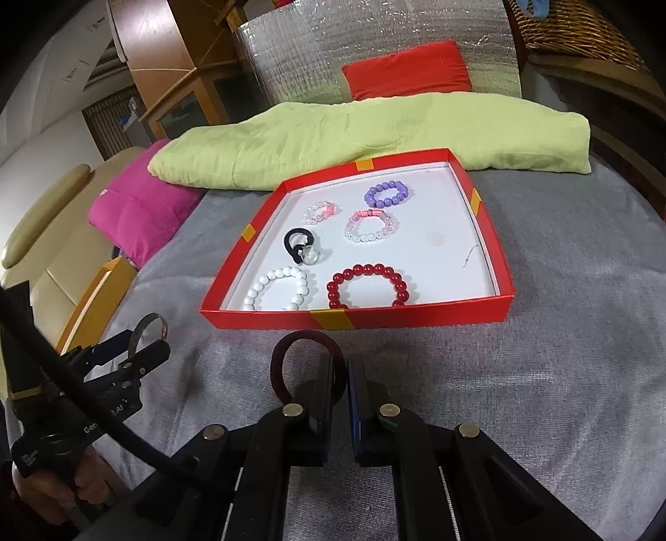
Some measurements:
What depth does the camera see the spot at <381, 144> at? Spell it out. thirty-four centimetres
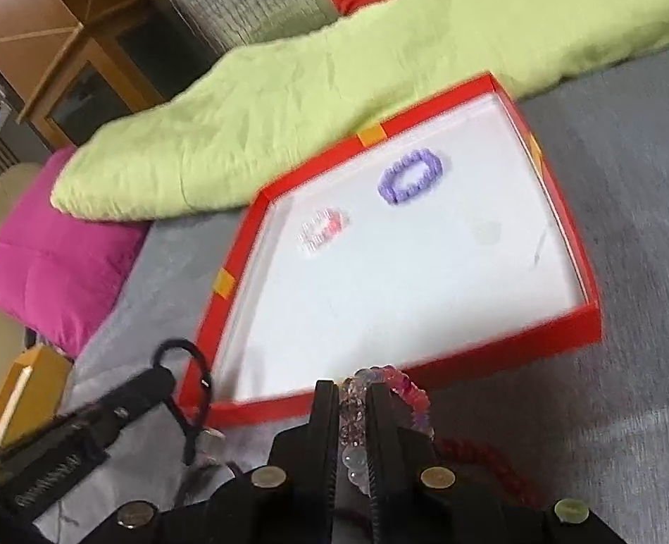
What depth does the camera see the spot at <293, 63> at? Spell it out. fifty-three centimetres
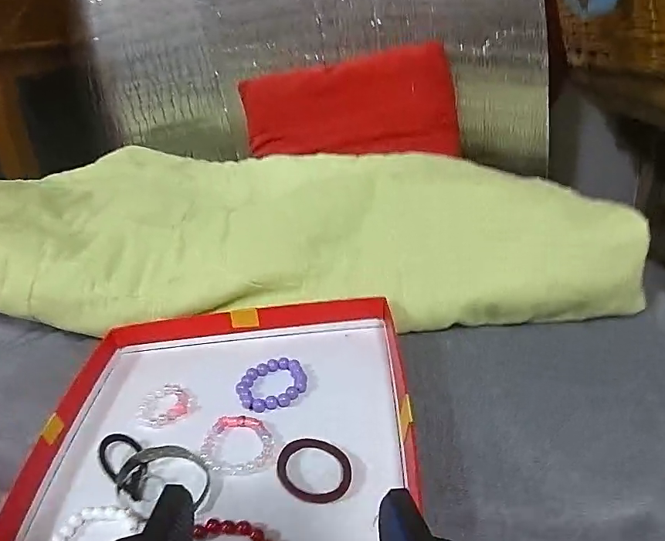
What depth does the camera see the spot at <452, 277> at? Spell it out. forty-two centimetres
